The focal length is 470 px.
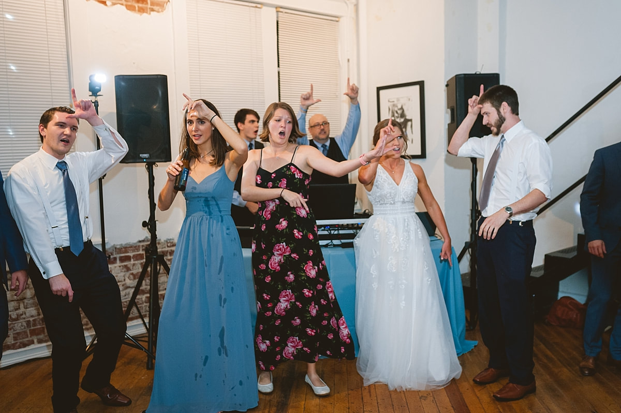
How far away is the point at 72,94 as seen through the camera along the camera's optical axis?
259cm

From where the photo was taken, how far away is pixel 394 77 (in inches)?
197

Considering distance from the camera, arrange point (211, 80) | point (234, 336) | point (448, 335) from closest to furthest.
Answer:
point (234, 336)
point (448, 335)
point (211, 80)

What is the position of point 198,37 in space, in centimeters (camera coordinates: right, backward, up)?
(-104, -436, 156)

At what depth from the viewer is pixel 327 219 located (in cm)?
338

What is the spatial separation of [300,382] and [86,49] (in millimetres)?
3048

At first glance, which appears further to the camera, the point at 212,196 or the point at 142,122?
the point at 142,122

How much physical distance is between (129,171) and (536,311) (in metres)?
3.83

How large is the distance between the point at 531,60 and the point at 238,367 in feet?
13.4

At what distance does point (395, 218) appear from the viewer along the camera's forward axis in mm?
3152

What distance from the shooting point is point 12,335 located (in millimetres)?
3553

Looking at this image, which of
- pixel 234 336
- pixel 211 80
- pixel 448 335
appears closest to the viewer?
pixel 234 336

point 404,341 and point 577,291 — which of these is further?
point 577,291

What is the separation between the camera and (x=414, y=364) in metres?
2.92

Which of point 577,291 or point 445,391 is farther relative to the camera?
point 577,291

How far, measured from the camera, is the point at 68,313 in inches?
99.3

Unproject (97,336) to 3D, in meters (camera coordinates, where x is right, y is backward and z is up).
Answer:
(-1.23, -2.71, -0.75)

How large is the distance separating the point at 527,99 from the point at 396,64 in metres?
1.36

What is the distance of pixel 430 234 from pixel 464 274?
1.47 metres

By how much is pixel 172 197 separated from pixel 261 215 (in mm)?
534

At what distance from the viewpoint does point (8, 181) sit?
2.46m

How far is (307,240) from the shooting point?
2820 mm

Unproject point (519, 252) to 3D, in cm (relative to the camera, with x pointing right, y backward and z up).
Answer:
(119, -267, -26)
